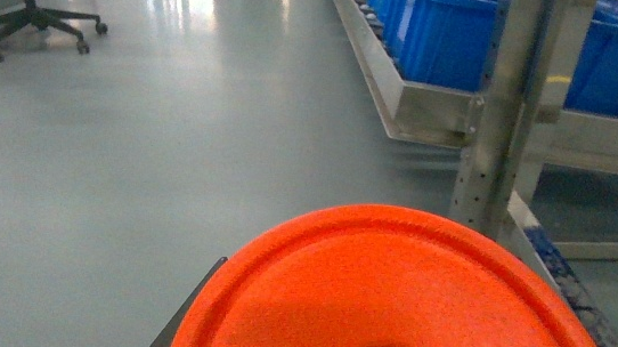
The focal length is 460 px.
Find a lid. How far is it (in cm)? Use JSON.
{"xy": [360, 321], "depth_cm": 7.9}
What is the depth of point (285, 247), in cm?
7.8
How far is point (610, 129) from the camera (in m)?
0.835
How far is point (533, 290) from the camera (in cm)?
7.3
